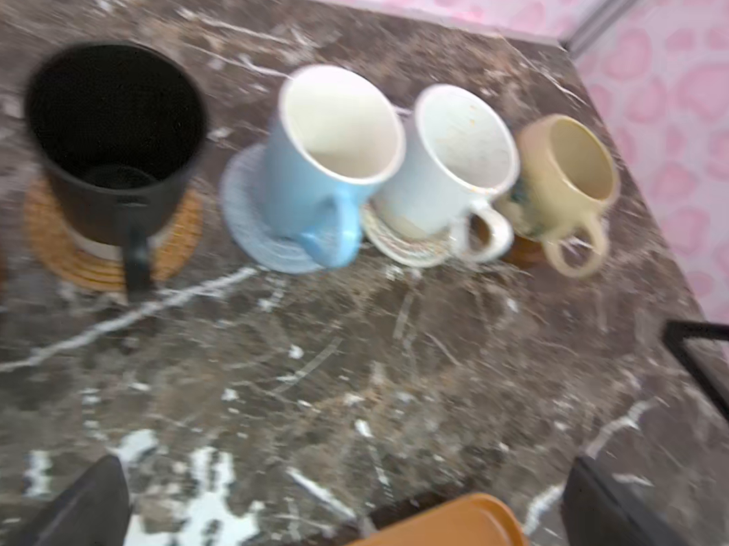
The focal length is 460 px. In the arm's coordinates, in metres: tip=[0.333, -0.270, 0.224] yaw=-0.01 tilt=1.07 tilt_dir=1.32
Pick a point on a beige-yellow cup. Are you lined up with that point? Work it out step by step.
Beige-yellow cup: at (558, 201)
Going straight down, the gripper lands at: (183, 510)
Error right in the image: about 0.257 m
Error up in the image: about 0.207 m
Image right, in the arm's axes = (cos(yaw), sin(yaw)) = (cos(-0.01), sin(-0.01)) = (1.000, -0.010)
Image up, in the arm's axes = (-sin(yaw), cos(yaw)) = (0.010, 1.000)
Move = error right * image right + error up * image up = 0.257 * (1.000, -0.010) + 0.207 * (0.010, 1.000) = (0.259, 0.204) m
Goal = tip + move = (0.333, -0.270) + (0.259, 0.204) = (0.592, -0.066) m
Length of the move = sqrt(0.259^2 + 0.204^2) = 0.330 m
Lined up (within 0.02 m)? 0.330 >= 0.02, so no
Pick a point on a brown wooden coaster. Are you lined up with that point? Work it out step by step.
Brown wooden coaster: at (95, 273)
Going straight down, the gripper lands at: (183, 510)
Error right in the image: about -0.074 m
Error up in the image: about 0.120 m
Image right, in the arm's axes = (cos(yaw), sin(yaw)) = (cos(-0.01), sin(-0.01)) = (1.000, -0.010)
Image up, in the arm's axes = (-sin(yaw), cos(yaw)) = (0.010, 1.000)
Move = error right * image right + error up * image up = -0.074 * (1.000, -0.010) + 0.120 * (0.010, 1.000) = (-0.073, 0.121) m
Goal = tip + move = (0.333, -0.270) + (-0.073, 0.121) = (0.260, -0.149) m
Length of the move = sqrt((-0.073)^2 + 0.121^2) = 0.141 m
Lined up (within 0.02 m)? 0.141 >= 0.02, so no
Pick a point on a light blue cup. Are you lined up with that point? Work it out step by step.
Light blue cup: at (306, 207)
Going straight down, the gripper lands at: (183, 510)
Error right in the image: about 0.040 m
Error up in the image: about 0.155 m
Image right, in the arm's axes = (cos(yaw), sin(yaw)) = (cos(-0.01), sin(-0.01)) = (1.000, -0.010)
Image up, in the arm's axes = (-sin(yaw), cos(yaw)) = (0.010, 1.000)
Move = error right * image right + error up * image up = 0.040 * (1.000, -0.010) + 0.155 * (0.010, 1.000) = (0.042, 0.155) m
Goal = tip + move = (0.333, -0.270) + (0.042, 0.155) = (0.375, -0.115) m
Length of the move = sqrt(0.042^2 + 0.155^2) = 0.161 m
Lined up (within 0.02 m)? 0.161 >= 0.02, so no
